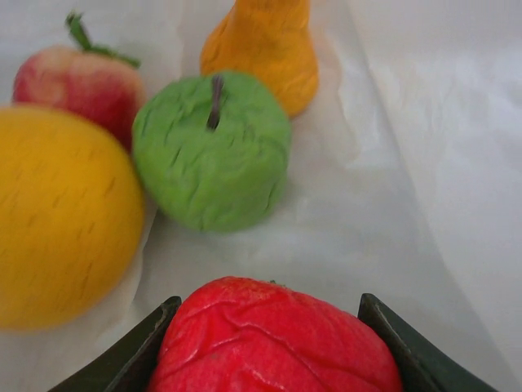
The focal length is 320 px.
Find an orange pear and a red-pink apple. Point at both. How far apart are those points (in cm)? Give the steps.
Orange pear: at (265, 49), depth ≈ 16.1 cm
Red-pink apple: at (77, 82), depth ≈ 14.9 cm
Difference across the image ≈ 9.1 cm
Depth difference = 16.1 - 14.9 = 1.2 cm
Total distance = √(difference across the image² + depth difference²) = √(9.1² + 1.2²) = 9.2 cm
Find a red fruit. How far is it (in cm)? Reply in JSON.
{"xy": [273, 344], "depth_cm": 6.5}
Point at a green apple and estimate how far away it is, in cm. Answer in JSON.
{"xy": [213, 150], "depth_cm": 11.9}
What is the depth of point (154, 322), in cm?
7.5
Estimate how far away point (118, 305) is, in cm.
13.5
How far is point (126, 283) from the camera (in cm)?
13.8
